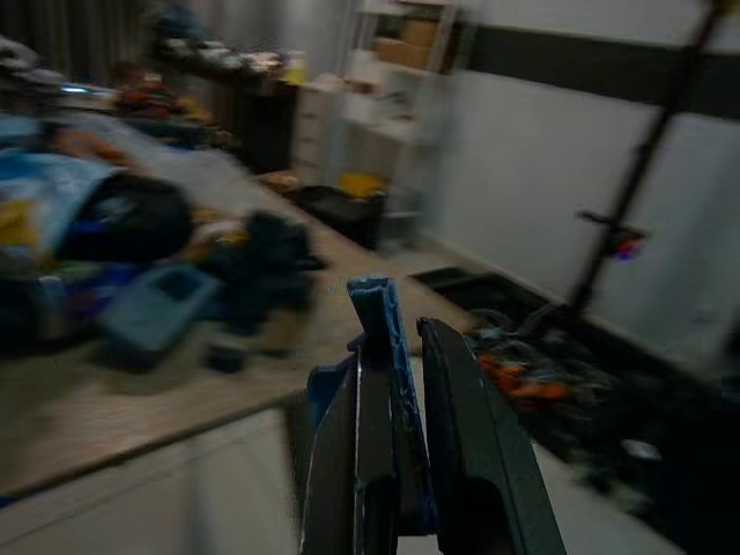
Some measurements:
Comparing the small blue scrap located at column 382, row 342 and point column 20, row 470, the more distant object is point column 20, row 470.
